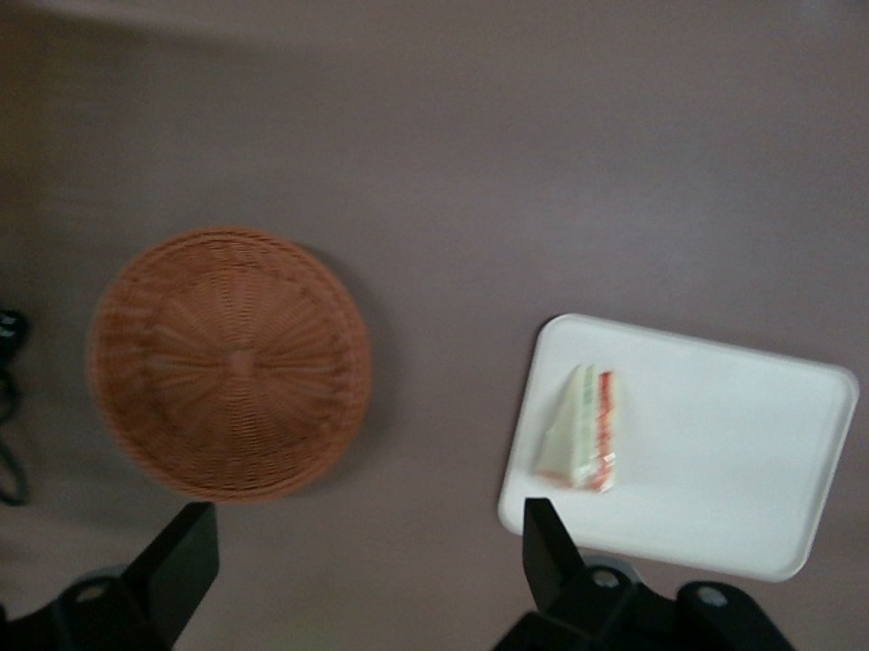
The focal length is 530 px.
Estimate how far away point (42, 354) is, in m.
0.603
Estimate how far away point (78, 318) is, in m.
0.598
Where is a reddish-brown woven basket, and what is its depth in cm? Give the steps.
Position in the image: (231, 356)
Edges: (90, 364), (370, 364)
Span in pixels = 370 − 90 = 280 px
Real span ≈ 29.0 cm
Depth = focal length × real span / span in pixels = 530 × 29.0 / 280 = 54.9 cm
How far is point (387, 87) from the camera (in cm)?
56.9
